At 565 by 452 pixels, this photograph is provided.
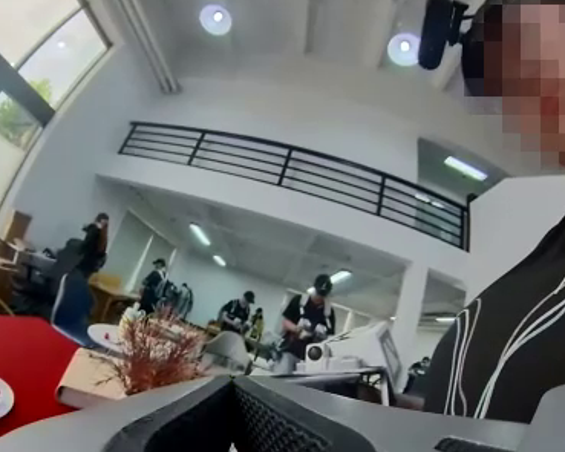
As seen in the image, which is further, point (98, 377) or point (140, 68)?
point (140, 68)

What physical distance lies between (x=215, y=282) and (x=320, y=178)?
419.5cm

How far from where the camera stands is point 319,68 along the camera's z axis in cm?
450.8

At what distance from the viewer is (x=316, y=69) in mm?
4495

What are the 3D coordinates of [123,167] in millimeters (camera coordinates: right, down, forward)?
(-2708, -1128, 3448)

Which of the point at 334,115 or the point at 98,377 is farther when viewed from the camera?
the point at 334,115

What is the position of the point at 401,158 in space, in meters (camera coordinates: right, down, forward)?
(2.015, -1.148, 3.873)

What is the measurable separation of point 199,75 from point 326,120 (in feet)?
9.494

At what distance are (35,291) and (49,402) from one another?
2.459 metres

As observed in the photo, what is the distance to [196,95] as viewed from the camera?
4350mm

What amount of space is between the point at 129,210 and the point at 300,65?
190.90 inches

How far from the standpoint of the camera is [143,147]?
3763mm

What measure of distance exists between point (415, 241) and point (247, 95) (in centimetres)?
385.6

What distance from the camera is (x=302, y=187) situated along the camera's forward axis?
3686 millimetres

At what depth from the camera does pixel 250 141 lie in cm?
390.7

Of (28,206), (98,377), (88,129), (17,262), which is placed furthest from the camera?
(88,129)

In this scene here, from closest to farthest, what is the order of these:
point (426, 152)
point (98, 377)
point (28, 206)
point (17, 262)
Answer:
1. point (98, 377)
2. point (17, 262)
3. point (28, 206)
4. point (426, 152)

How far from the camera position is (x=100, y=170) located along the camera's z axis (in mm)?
3409

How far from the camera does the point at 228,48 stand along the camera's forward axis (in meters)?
4.737

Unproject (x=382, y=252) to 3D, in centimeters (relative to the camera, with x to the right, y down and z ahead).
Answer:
(140.4, 33.6, 326.1)

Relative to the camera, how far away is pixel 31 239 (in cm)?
219.6

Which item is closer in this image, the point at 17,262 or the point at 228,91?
the point at 17,262

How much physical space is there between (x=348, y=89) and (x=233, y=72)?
7.593 ft
